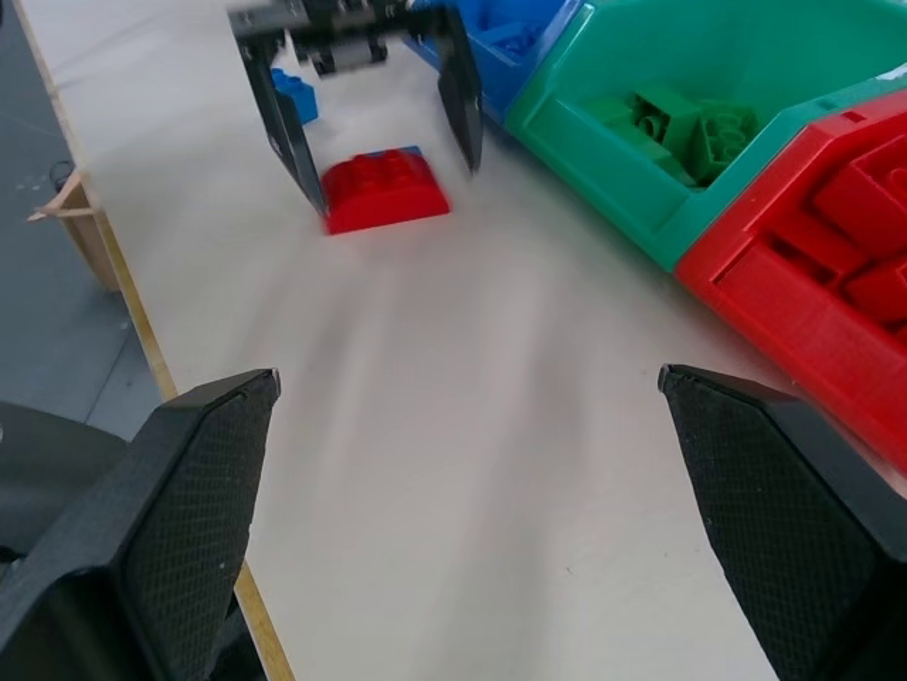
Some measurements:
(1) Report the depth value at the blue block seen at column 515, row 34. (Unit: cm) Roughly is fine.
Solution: 34
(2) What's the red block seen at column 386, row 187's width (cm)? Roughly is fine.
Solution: 5
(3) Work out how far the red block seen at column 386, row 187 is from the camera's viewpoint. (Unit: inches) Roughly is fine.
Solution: 10
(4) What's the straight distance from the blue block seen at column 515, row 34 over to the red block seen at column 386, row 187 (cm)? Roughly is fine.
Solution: 15
